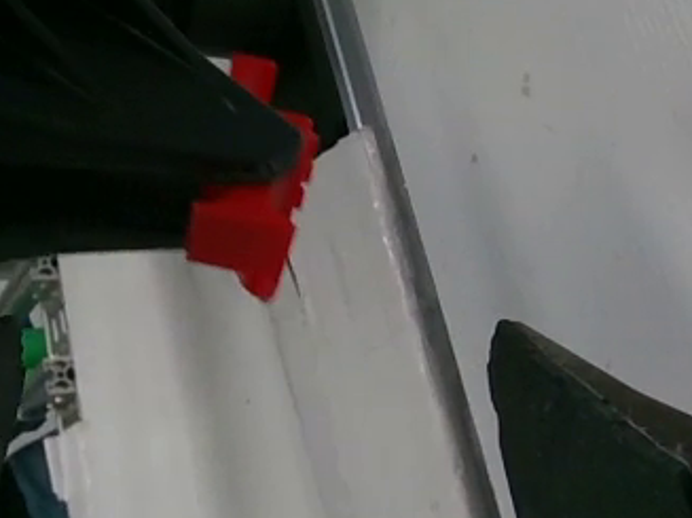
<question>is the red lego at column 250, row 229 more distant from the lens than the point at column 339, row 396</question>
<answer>no</answer>
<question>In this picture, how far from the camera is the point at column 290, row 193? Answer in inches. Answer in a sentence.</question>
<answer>Relative to the camera, the point at column 290, row 193 sits at a depth of 6.4 inches.</answer>
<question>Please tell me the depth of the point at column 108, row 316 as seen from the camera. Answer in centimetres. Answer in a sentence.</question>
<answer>In this image, the depth of the point at column 108, row 316 is roughly 74.3 centimetres.</answer>
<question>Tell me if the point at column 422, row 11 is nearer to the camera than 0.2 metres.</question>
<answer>no</answer>
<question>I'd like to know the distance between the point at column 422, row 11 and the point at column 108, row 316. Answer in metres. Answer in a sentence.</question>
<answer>The point at column 108, row 316 lies at a distance from the point at column 422, row 11 of about 0.466 metres.</answer>
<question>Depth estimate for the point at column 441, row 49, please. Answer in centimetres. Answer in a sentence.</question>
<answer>Relative to the camera, the point at column 441, row 49 sits at a depth of 37.8 centimetres.</answer>
